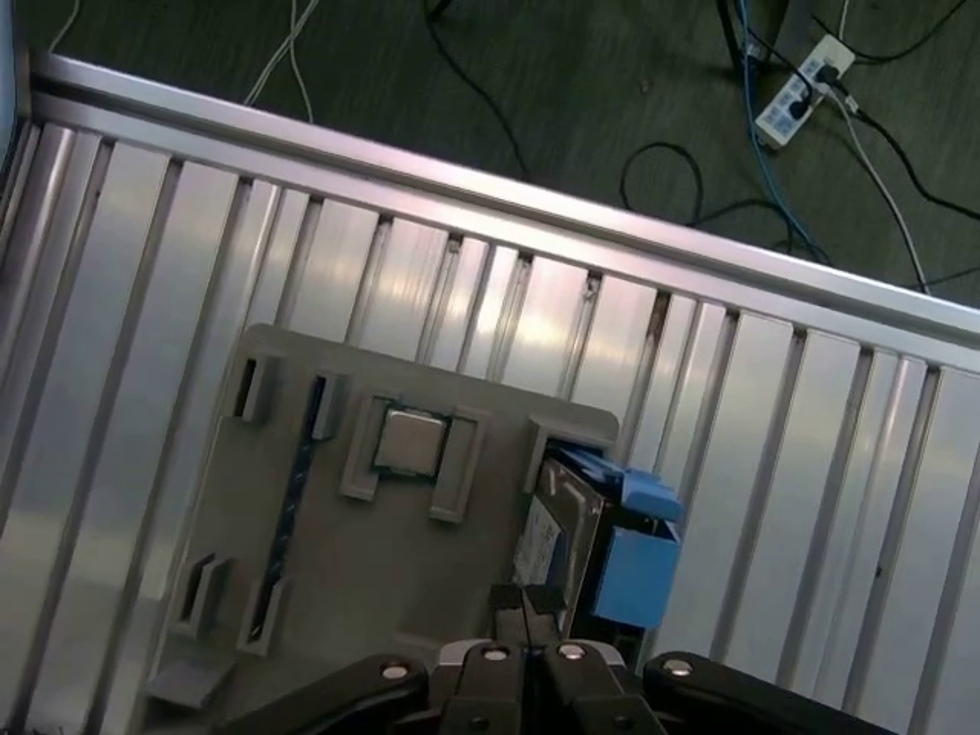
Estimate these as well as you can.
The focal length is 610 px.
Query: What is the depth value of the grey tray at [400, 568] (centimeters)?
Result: Looks like 32.1 centimeters.
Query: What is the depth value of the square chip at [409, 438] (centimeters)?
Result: Looks like 31.5 centimeters.
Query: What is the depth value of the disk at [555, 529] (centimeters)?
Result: Looks like 22.8 centimeters.
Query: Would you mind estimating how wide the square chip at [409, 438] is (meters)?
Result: About 0.031 meters, judging by the image.
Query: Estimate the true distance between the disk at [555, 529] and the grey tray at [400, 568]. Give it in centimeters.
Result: It comes to 12.6 centimeters.
